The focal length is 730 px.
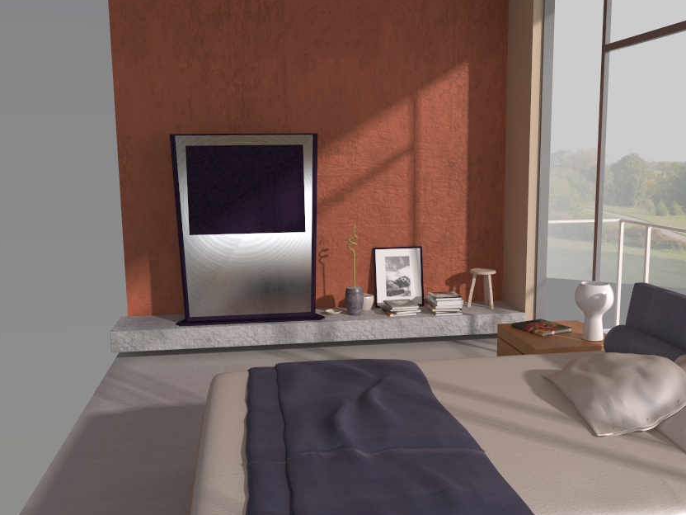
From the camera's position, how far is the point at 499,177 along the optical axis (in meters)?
6.85

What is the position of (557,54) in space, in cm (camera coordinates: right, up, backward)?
(660, 624, -2247)

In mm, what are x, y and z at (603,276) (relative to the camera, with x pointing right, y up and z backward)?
(8105, -603, -22549)

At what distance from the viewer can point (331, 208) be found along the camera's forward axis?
6672 millimetres

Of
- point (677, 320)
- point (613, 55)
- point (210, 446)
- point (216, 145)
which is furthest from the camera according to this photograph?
point (613, 55)

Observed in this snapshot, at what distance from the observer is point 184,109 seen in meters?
6.38

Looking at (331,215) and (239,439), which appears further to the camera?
(331,215)

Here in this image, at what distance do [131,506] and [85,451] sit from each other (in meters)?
0.83

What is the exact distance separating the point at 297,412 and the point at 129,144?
400 cm

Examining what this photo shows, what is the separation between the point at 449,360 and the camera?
395 cm

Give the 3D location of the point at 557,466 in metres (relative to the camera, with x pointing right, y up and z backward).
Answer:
(0.77, -0.75, -2.58)

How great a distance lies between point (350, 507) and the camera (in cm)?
224

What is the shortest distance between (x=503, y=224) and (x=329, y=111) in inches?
76.8

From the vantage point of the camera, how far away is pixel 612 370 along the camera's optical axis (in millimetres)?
3163

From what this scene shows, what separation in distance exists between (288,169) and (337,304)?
4.60 feet

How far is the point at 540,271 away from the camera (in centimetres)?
639

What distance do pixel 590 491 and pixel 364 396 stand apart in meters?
1.10

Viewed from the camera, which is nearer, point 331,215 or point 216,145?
point 216,145

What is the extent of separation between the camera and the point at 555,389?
3421 millimetres

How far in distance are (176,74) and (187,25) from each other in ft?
1.39

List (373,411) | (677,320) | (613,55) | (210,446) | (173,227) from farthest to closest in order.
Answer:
1. (613,55)
2. (173,227)
3. (677,320)
4. (373,411)
5. (210,446)

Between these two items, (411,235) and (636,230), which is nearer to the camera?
(411,235)

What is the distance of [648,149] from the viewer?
21.4 meters
